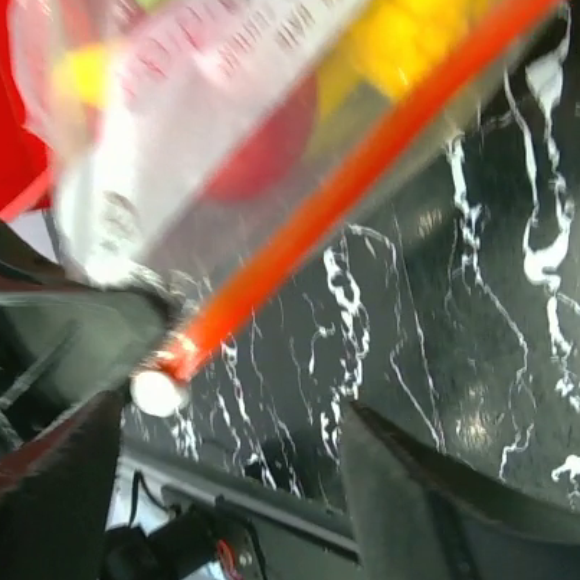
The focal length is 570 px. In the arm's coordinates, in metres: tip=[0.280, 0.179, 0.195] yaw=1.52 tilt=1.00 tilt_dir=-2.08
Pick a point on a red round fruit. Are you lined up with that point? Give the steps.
Red round fruit: at (275, 147)
Going straight down, the gripper lands at: (568, 261)
Gap right in the picture ≈ -0.039 m
Gap up in the picture ≈ 0.056 m
Picture right, in the arm's axes = (cos(yaw), sin(yaw)) = (cos(1.52), sin(1.52)) = (0.051, 0.999)
Picture up, in the arm's axes = (-sin(yaw), cos(yaw)) = (-0.999, 0.051)
Move = gap right · picture right + gap up · picture up = -0.039 · (0.051, 0.999) + 0.056 · (-0.999, 0.051) = (-0.058, -0.036) m
Target = tip + move = (0.280, 0.179) + (-0.058, -0.036) = (0.222, 0.143) m
Distance to move = √((-0.058)² + (-0.036)²) = 0.068 m
Lined up (within 0.02 m)? 0.068 ≥ 0.02, so no
